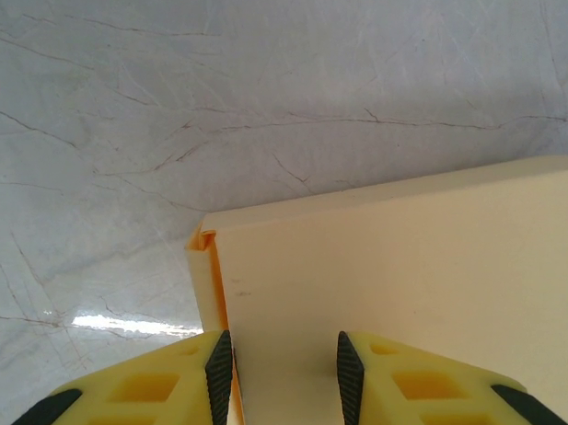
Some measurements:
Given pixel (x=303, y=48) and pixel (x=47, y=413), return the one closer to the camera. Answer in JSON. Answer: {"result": "pixel (x=47, y=413)"}
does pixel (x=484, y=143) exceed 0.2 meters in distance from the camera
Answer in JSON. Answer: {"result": false}
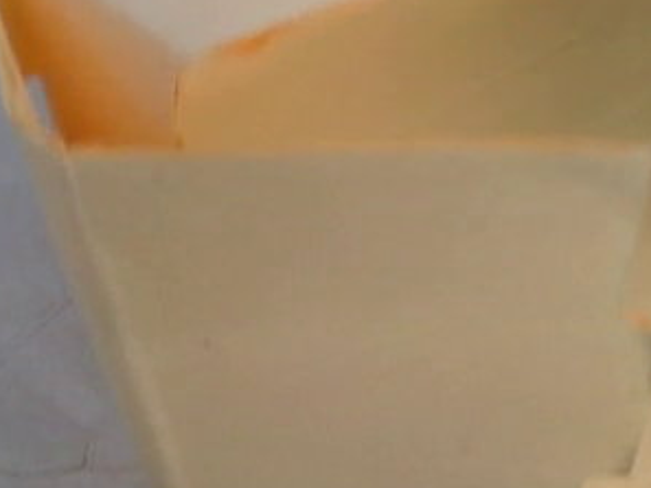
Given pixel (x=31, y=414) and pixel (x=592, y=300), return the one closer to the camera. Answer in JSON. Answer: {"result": "pixel (x=592, y=300)"}
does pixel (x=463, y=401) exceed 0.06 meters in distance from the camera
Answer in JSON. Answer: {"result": true}
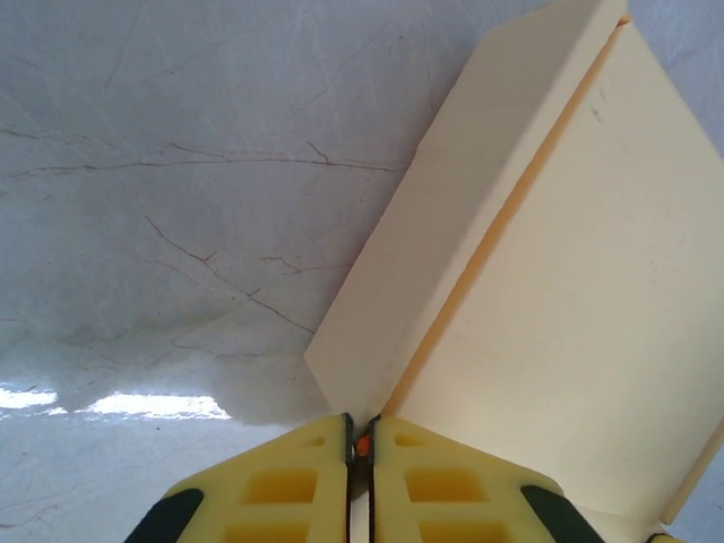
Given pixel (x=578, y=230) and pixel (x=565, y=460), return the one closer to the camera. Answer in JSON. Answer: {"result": "pixel (x=578, y=230)"}
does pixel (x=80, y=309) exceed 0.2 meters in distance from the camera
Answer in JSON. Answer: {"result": false}
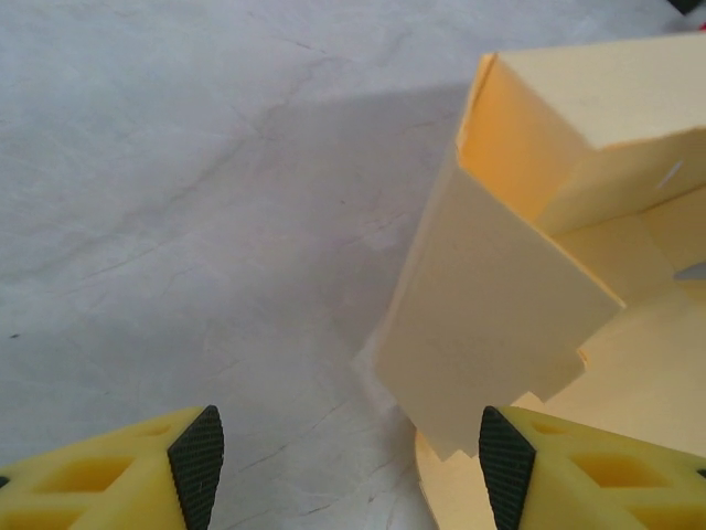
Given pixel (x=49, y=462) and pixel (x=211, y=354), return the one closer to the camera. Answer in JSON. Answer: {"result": "pixel (x=49, y=462)"}
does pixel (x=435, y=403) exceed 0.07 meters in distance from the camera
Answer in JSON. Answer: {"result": true}
